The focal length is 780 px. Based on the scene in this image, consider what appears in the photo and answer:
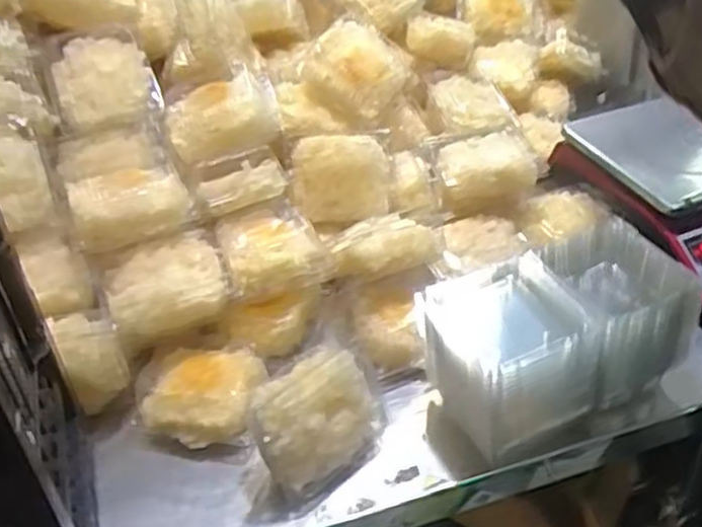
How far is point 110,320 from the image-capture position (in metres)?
0.757

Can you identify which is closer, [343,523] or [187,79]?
[343,523]

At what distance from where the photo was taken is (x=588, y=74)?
4.118ft

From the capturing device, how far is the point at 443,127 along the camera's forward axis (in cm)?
107.2

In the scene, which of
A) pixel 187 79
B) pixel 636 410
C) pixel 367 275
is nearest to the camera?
pixel 636 410

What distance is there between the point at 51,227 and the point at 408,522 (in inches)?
18.65

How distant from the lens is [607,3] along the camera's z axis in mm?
1281

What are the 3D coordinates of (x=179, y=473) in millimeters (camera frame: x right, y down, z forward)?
(-161, 198, 744)

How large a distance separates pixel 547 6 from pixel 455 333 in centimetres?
78.3

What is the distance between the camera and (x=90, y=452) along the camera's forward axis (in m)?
0.732

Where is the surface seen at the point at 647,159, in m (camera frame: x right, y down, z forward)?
(0.374, -0.131, 0.961)

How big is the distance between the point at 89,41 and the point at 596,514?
41.32 inches

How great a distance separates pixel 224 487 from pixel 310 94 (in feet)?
1.627

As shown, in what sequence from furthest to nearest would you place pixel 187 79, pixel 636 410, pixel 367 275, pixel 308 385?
pixel 187 79, pixel 367 275, pixel 636 410, pixel 308 385

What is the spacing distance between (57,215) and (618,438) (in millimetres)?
615

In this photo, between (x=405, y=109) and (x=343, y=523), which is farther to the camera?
(x=405, y=109)

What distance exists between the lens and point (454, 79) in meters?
1.123

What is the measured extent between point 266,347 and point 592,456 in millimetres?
346

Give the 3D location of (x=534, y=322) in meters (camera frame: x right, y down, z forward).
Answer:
(0.175, 0.057, 0.734)

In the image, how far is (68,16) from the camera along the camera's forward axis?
93.3 cm

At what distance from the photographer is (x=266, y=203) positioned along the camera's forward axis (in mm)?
853

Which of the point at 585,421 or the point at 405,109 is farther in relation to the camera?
the point at 405,109

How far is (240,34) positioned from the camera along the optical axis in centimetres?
101.0
